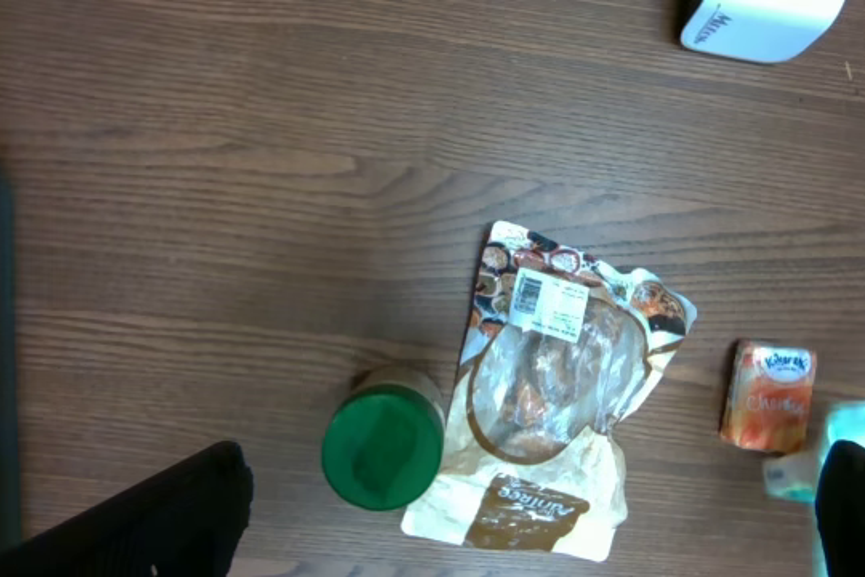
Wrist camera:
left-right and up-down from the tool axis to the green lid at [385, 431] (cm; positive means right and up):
(-6.6, -12.1)
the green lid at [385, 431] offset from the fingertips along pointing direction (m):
0.149
